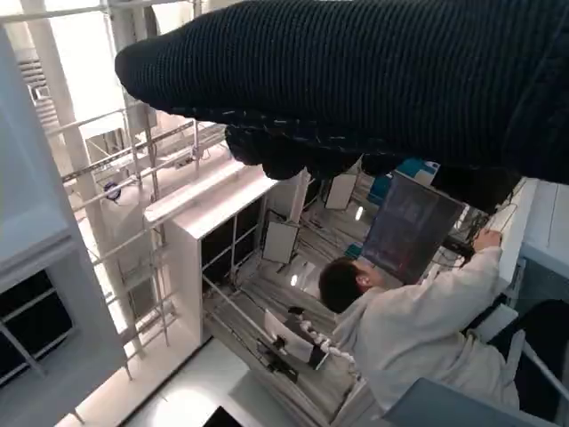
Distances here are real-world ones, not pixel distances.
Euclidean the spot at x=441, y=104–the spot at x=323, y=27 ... 2.5 cm
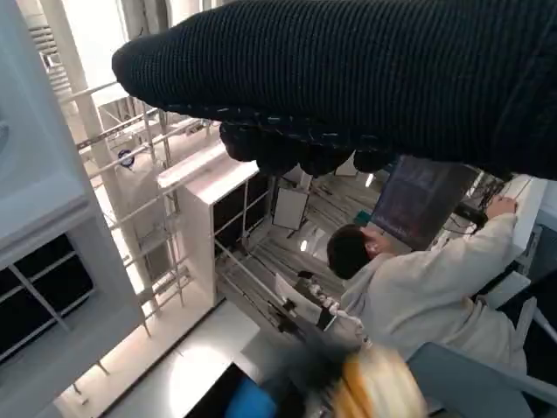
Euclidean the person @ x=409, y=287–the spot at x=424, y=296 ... 4.7 cm
